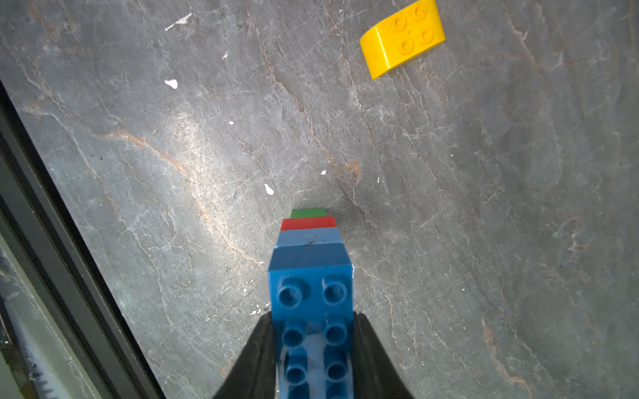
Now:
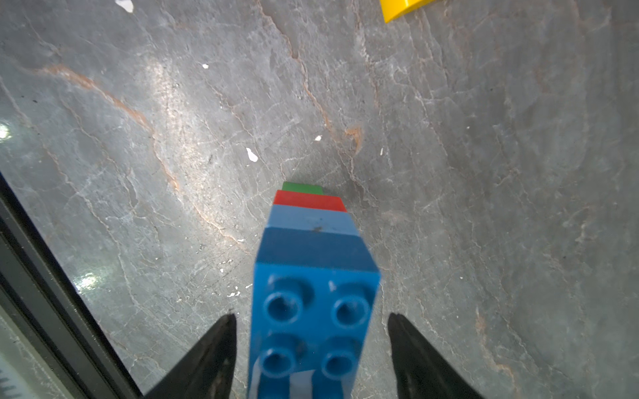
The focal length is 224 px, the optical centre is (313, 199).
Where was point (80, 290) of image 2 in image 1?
[124, 312]
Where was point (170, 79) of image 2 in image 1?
[204, 135]
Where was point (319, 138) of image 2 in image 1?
[324, 172]
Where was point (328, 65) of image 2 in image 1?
[329, 114]
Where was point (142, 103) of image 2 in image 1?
[182, 154]
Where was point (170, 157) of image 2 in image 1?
[203, 195]
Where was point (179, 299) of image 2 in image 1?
[207, 318]
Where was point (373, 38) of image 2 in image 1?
[364, 91]
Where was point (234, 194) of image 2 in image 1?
[255, 222]
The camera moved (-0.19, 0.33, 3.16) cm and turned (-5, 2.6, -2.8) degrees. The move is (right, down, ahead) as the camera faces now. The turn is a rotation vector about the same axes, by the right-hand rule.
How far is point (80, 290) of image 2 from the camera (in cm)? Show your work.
In image 1: (124, 312)
Lens distortion: small, but non-square pixels can throw off triangulation
Estimated depth: about 20.3 cm
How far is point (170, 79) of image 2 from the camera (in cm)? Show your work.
In image 1: (204, 135)
Lens distortion: small, but non-square pixels can throw off triangulation
Estimated depth: about 15.9 cm
